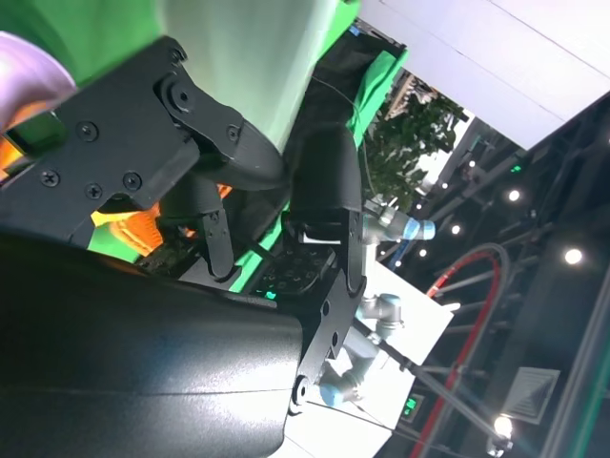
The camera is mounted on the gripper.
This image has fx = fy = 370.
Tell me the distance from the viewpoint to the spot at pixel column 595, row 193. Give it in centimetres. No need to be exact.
378 cm
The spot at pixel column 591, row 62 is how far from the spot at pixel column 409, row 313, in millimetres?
1735 mm
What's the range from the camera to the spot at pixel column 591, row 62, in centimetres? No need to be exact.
205 cm
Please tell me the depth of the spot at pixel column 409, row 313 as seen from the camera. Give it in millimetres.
2068 mm
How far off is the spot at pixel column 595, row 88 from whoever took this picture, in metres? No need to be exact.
2.13 m
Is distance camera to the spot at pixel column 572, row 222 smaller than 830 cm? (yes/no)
yes
